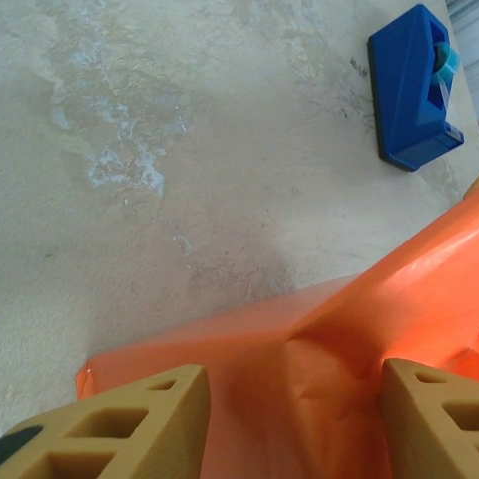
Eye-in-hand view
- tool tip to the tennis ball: no tennis ball in view
